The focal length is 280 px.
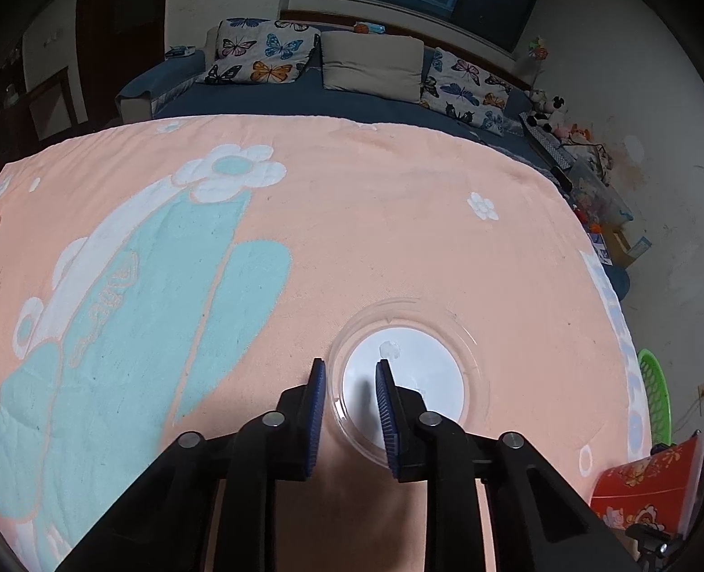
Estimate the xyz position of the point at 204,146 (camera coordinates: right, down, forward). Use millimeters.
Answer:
(-148, -144, 228)

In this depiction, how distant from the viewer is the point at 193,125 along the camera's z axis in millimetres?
248

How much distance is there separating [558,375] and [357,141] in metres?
0.298

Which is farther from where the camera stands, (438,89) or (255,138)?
(438,89)

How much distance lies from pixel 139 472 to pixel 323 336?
13.4cm

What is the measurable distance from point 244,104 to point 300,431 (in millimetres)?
1285

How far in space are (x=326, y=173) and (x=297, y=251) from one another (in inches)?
3.66

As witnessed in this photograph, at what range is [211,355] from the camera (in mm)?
133

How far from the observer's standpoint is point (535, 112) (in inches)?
56.40

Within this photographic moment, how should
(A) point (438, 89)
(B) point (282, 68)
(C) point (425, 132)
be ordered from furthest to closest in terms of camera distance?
1. (A) point (438, 89)
2. (B) point (282, 68)
3. (C) point (425, 132)

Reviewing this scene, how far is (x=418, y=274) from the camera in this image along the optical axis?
0.191 meters

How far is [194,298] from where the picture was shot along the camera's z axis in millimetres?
148

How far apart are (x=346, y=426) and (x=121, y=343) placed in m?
0.141

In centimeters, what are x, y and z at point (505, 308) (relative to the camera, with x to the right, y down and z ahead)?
(12.1, 1.6, 19.5)

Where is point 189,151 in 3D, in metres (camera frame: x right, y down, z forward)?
(-0.161, -0.136, 0.220)

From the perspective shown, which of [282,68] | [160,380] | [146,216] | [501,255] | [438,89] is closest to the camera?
[160,380]

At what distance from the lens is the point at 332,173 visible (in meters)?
0.234

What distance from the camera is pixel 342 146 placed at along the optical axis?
0.262 m

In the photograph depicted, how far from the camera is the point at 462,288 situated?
19.4 centimetres

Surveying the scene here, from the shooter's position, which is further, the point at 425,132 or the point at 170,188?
the point at 425,132

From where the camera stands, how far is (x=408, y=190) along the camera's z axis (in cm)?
24.3

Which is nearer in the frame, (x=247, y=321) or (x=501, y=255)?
(x=247, y=321)

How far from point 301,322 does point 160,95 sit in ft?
4.447
